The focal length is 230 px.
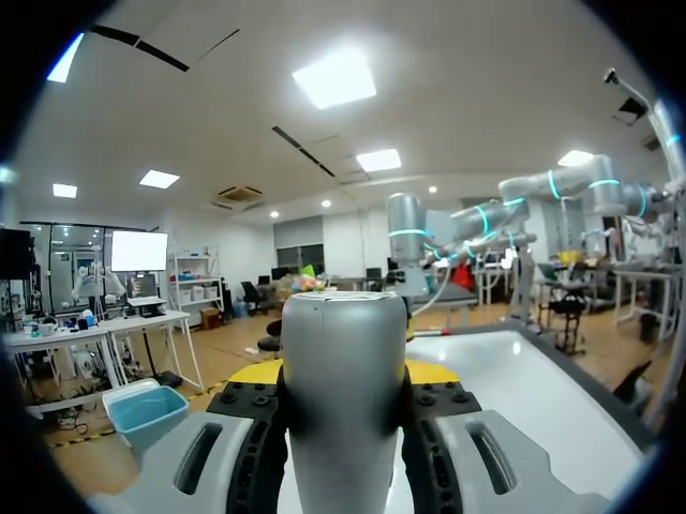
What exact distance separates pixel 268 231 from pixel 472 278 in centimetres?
518.7

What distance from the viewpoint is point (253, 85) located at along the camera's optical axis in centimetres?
138.5

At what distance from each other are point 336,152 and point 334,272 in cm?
307.1

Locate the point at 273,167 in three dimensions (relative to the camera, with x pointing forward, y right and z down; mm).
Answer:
(3103, -1133, -1489)

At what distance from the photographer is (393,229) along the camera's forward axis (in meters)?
0.61

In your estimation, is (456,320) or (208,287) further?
(208,287)

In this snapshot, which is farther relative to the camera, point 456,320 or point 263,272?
point 263,272

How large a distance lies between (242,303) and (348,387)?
5453 mm

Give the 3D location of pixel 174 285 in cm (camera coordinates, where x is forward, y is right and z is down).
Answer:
(346.9, -339.6, 39.3)

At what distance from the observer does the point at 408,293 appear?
58.2cm

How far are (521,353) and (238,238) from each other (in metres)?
5.74

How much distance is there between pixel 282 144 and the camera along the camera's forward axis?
8.195 feet

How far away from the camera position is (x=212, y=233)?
14.865 feet

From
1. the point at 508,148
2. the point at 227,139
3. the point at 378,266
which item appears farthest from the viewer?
the point at 378,266

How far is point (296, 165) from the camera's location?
10.271 ft

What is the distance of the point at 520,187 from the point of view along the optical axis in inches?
23.98

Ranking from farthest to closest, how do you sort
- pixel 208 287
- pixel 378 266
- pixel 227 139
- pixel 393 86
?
pixel 378 266 > pixel 208 287 > pixel 227 139 > pixel 393 86

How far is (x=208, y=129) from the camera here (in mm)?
1816

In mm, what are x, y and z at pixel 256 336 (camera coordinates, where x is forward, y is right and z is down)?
(3345, -1483, 1161)

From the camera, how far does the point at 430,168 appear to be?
3.48m

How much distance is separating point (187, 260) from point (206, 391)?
137.78 inches

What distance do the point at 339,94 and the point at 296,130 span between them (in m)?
0.82
